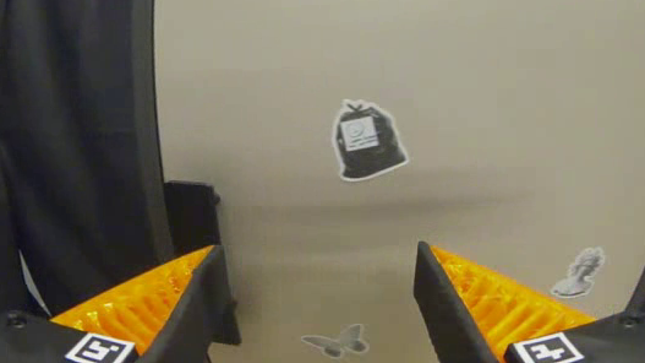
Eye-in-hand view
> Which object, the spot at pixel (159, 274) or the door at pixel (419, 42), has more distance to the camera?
door at pixel (419, 42)
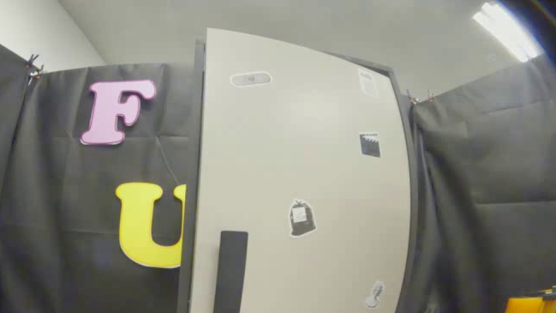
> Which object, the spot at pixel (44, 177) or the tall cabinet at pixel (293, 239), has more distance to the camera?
spot at pixel (44, 177)
